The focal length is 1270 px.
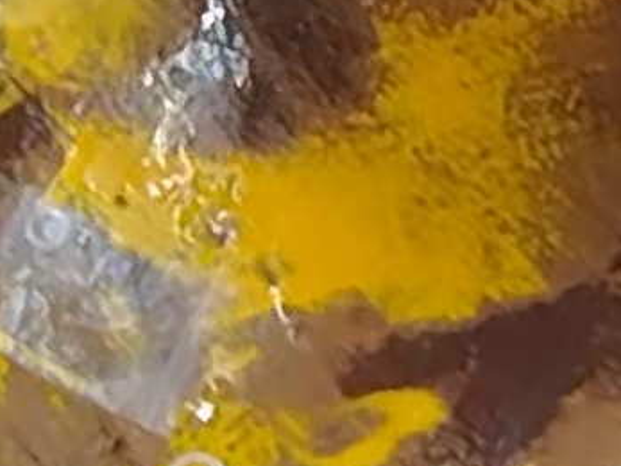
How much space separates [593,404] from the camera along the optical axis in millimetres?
514

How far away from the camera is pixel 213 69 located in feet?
1.771

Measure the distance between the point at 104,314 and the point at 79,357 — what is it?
0.020m

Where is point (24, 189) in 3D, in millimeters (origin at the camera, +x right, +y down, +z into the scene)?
(-121, -18, 526)

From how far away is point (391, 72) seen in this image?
54.2 cm

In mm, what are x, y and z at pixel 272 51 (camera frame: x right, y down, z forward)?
(-16, -78, 542)

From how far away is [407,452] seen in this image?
0.508 m

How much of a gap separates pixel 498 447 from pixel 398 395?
0.044m

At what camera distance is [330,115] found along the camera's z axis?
1.757 feet

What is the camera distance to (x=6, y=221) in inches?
20.59

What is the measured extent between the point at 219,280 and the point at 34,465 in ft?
0.340

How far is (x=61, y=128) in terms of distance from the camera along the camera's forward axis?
53.3 centimetres

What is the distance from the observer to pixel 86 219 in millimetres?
525

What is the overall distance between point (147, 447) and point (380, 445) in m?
0.092

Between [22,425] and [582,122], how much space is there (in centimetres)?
26.2

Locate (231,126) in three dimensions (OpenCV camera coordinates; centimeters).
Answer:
(-3.3, -4.5, 53.4)

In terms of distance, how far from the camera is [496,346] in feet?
1.700

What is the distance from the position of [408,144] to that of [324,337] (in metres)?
0.089
